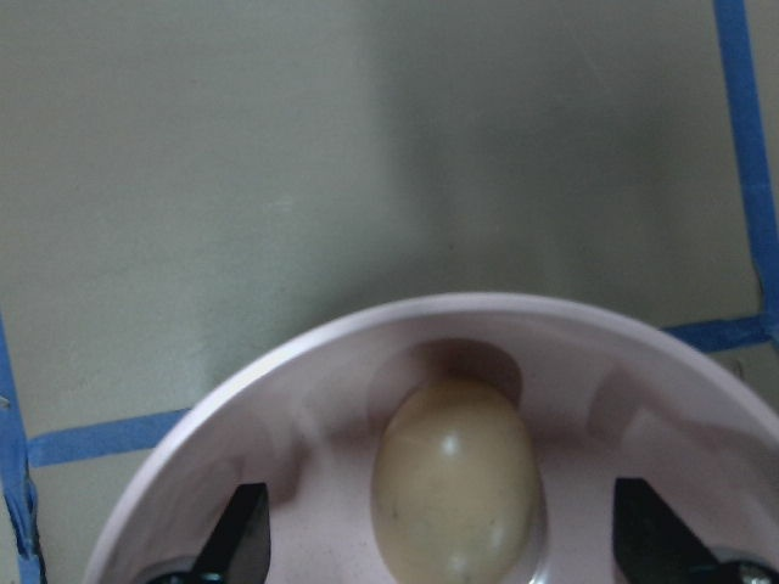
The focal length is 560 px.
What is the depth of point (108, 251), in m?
0.167
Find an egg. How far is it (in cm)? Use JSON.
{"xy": [455, 492], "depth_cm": 13.6}
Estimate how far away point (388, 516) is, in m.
0.141
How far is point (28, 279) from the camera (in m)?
0.166
